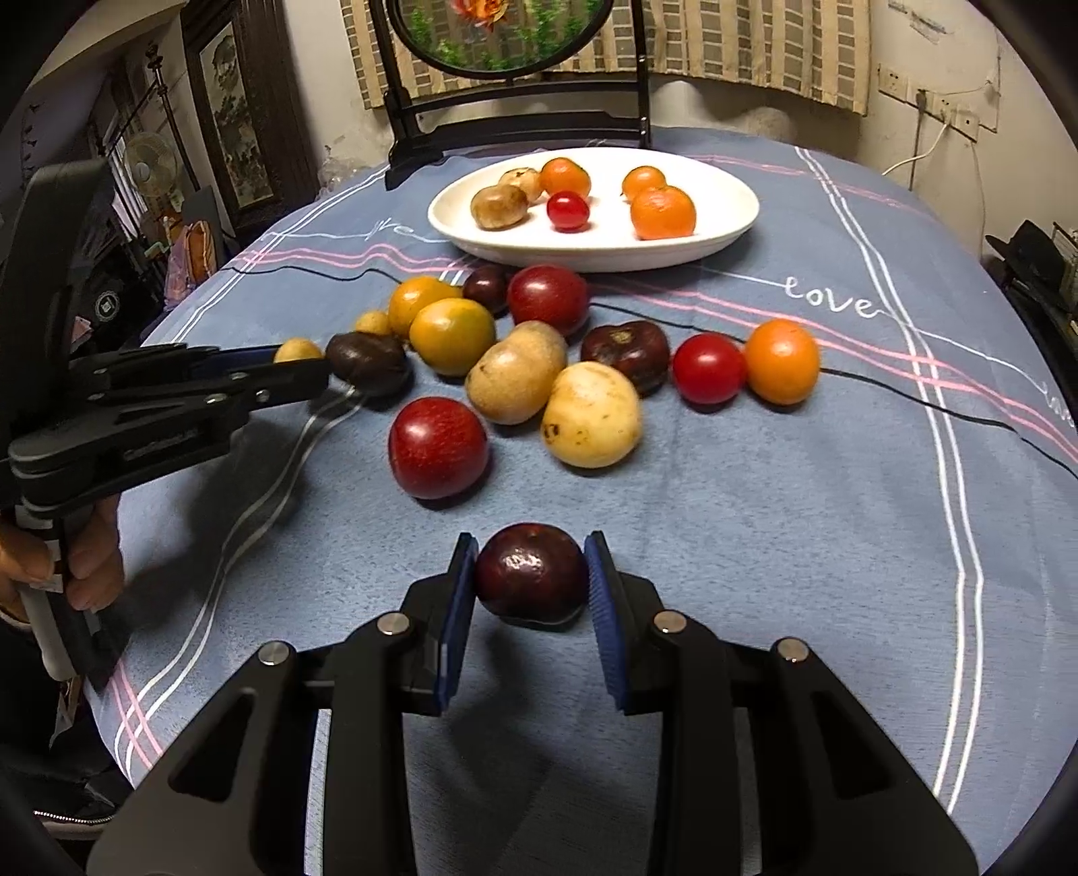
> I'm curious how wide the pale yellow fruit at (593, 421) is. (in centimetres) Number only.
3.5
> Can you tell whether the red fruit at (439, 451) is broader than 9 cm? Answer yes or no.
No.
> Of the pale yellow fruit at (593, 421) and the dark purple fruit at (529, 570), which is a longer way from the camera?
pale yellow fruit
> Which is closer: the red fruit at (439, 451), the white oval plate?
red fruit
